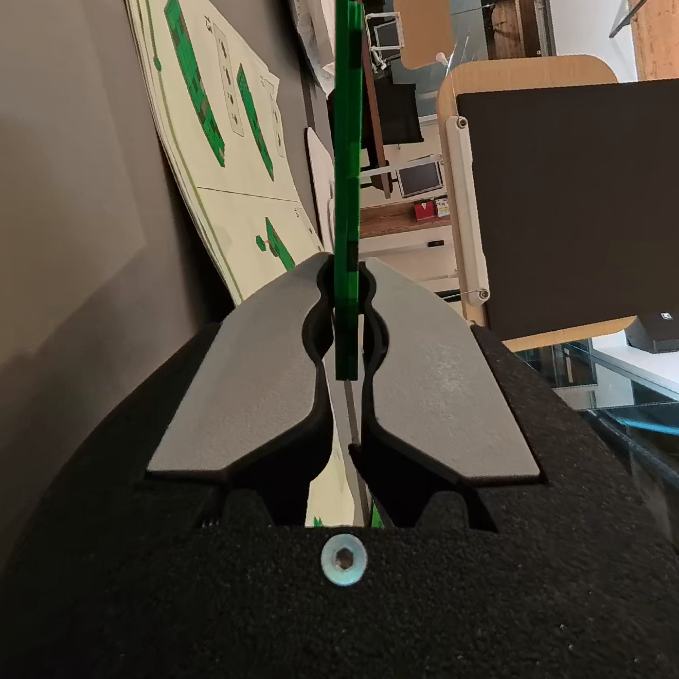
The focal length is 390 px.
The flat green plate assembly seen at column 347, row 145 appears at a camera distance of 8.8 centimetres.
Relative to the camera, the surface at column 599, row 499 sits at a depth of 6.3 centimetres.
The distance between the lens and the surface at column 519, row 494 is 6.4 centimetres.
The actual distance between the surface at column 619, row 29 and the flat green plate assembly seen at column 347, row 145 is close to 450.7 centimetres.
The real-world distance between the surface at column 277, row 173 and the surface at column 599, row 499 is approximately 25.7 centimetres.
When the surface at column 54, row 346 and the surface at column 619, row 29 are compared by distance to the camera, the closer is the surface at column 54, row 346.
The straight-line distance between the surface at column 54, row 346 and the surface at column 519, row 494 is 9.9 centimetres.
